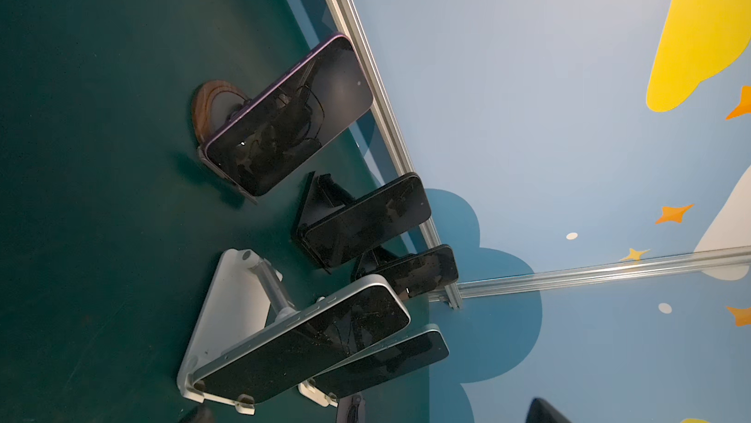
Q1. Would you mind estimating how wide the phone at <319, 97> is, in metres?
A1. 0.064 metres

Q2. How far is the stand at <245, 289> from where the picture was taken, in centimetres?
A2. 26.7 centimetres

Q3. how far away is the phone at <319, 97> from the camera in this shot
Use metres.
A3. 0.249 metres

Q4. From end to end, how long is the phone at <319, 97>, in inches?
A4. 5.7 inches

